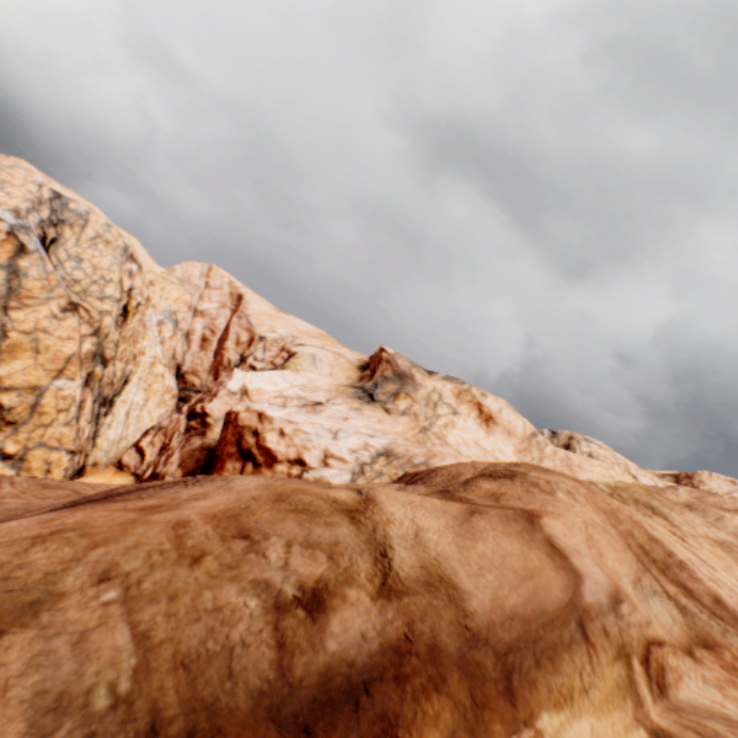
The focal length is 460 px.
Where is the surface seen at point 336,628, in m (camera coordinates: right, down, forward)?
(-0.20, 1.68, 3.06)

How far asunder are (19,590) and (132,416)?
38.2m

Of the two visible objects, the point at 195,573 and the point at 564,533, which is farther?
the point at 564,533

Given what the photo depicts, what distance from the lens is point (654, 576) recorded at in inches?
216

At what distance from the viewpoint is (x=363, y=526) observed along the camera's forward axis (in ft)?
13.4

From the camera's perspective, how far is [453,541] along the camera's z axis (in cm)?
416

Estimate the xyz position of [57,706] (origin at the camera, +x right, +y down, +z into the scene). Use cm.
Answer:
(-146, 160, 234)

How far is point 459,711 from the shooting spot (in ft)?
9.51

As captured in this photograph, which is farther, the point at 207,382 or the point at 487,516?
the point at 207,382

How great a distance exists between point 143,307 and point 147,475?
1259 cm

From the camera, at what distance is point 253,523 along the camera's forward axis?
13.7ft

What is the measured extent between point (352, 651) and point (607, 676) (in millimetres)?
2191

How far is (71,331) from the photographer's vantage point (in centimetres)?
2762

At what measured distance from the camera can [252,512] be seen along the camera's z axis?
441 centimetres

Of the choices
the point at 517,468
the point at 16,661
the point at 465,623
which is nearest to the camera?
the point at 16,661

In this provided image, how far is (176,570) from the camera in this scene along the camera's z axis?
11.2 feet

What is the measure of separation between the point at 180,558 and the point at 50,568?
0.77m

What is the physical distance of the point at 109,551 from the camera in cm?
338

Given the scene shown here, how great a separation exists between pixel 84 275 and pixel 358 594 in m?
31.9

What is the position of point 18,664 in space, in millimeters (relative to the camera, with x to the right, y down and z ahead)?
(-1748, 1484, 2492)

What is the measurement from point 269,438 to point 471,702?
23906mm

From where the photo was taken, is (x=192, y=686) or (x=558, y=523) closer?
(x=192, y=686)

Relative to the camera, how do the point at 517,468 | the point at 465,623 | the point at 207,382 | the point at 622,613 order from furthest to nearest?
the point at 207,382 > the point at 517,468 > the point at 622,613 > the point at 465,623
